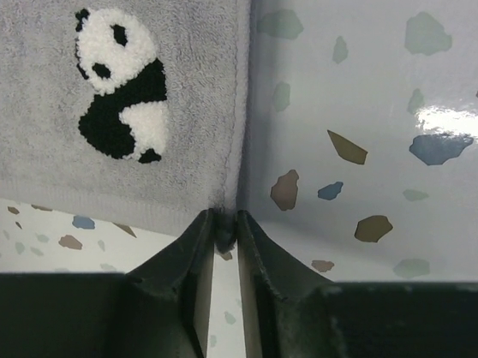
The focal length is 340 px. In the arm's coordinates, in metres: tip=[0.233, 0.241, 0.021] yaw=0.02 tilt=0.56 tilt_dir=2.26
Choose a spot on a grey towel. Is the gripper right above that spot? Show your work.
Grey towel: pixel (98, 80)
Where the gripper would land: (224, 218)
Offset right in the image ≈ -0.060 m
Offset up in the image ≈ 0.056 m
Image right, in the arm's axes = (cos(yaw), sin(yaw)) = (cos(0.02), sin(0.02)) = (1.000, 0.020)
Image up, in the arm's axes = (-sin(yaw), cos(yaw)) = (-0.020, 1.000)
Move = offset right * image right + offset up * image up = -0.060 * (1.000, 0.020) + 0.056 * (-0.020, 1.000) = (-0.061, 0.055) m
Target = tip + move = (0.233, 0.241) + (-0.061, 0.055) = (0.172, 0.296) m
Length of the move = sqrt((-0.061)^2 + 0.055^2) = 0.082 m
Lined up (within 0.02 m)? 0.082 >= 0.02, so no
